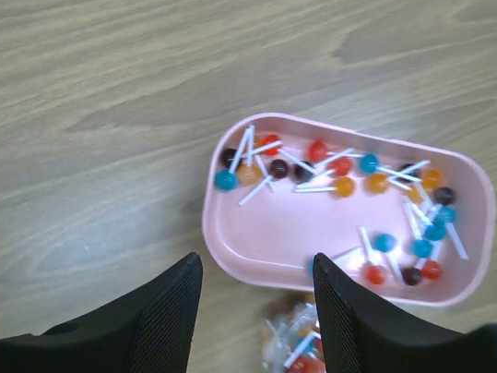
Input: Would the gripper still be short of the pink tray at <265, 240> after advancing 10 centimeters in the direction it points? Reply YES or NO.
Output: NO
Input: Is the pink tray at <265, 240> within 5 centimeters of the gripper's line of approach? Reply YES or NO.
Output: NO
